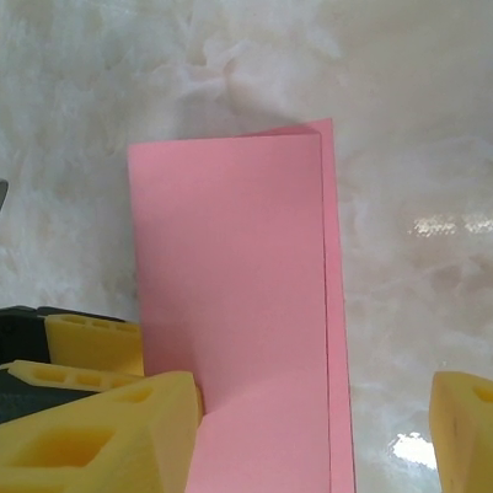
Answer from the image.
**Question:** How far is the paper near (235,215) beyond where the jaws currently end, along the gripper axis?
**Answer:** Estimated 85 mm.

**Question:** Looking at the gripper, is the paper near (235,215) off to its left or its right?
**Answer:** I'm going with left.

